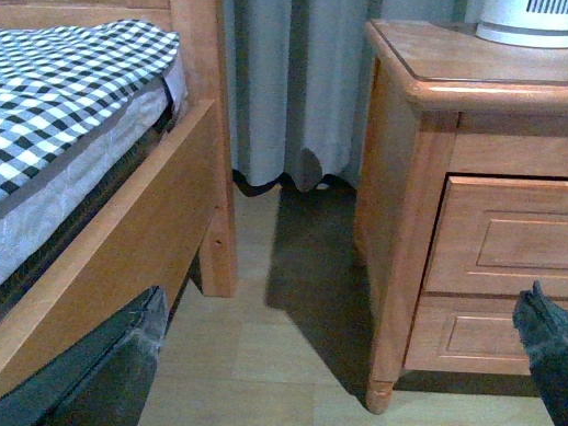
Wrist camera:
Is it more than 150 cm from the camera to the surface at (331, 91)?
A. No B. Yes
A
Which is closer to the camera if you compare the surface at (211, 148) and the surface at (273, 272)?
A. the surface at (211, 148) B. the surface at (273, 272)
A
The surface at (137, 61) is how far from the camera?
A. 45.8 cm B. 9.7 cm C. 4.5 cm D. 21.1 cm
A
Pick the farther one: the surface at (469, 128) or the surface at (200, 349).
A. the surface at (469, 128) B. the surface at (200, 349)
B
the camera and the surface at (497, 404) less than 140 cm apart?
A. No B. Yes
B
Say how far the surface at (137, 61) is from the surface at (200, 349).
A. 45.4 cm B. 4.4 cm C. 9.5 cm D. 20.8 cm
A
